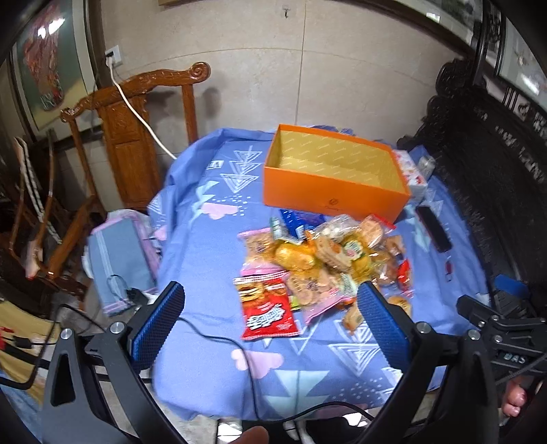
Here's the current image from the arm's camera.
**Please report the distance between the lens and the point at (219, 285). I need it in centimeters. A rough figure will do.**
39

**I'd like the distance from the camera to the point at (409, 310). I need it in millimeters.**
313

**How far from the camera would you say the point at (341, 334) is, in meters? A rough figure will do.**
0.33

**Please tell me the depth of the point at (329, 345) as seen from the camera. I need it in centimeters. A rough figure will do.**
32

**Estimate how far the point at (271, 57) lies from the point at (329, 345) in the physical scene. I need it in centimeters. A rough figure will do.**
75

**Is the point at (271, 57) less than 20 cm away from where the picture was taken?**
no

